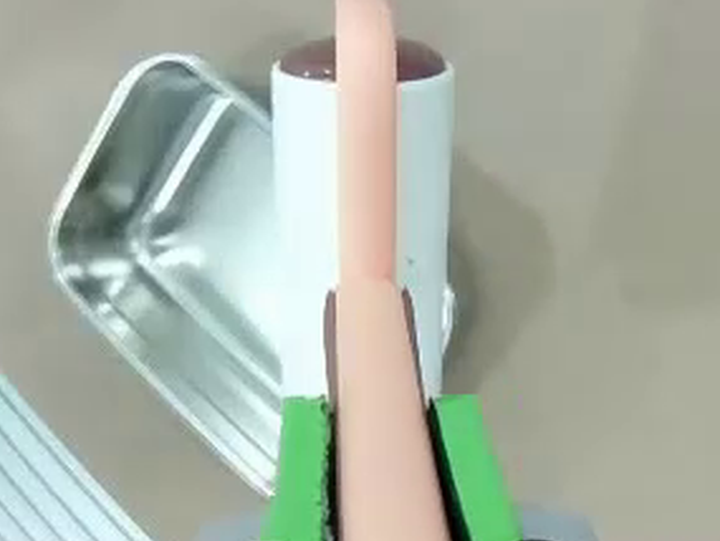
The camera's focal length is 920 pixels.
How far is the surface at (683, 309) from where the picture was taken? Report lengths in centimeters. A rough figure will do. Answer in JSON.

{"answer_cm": 35}

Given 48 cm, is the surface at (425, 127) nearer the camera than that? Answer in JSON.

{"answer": true}

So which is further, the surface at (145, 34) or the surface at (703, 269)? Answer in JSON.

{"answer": "surface at (145, 34)"}

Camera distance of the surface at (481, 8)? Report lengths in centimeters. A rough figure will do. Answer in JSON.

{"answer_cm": 38}

